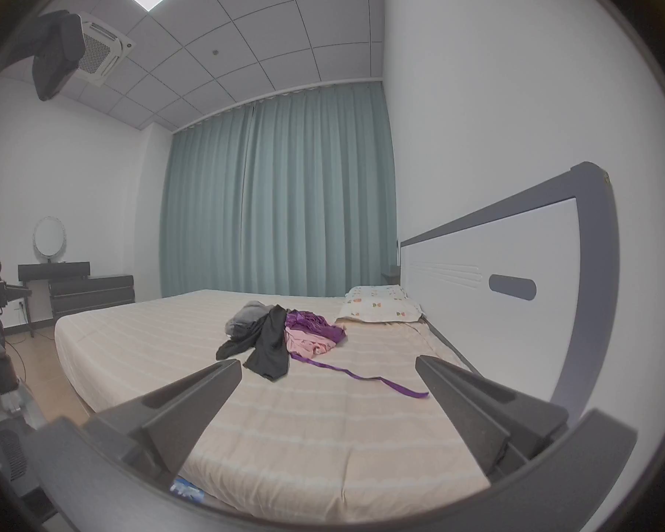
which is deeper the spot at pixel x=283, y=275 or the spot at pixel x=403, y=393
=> the spot at pixel x=283, y=275
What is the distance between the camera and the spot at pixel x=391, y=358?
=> around 1.9ft
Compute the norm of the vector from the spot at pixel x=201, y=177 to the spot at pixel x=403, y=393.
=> around 9.9ft
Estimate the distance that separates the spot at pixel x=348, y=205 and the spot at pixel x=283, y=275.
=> around 3.3ft
